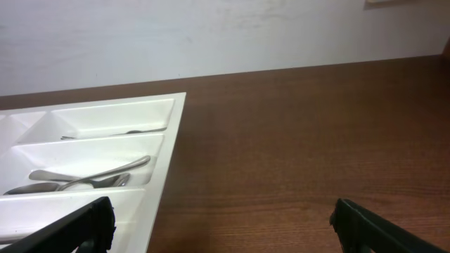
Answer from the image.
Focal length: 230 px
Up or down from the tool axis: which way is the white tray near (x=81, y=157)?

Down.

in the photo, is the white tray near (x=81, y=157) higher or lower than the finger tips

Higher.

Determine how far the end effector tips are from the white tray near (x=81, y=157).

13.5 in.

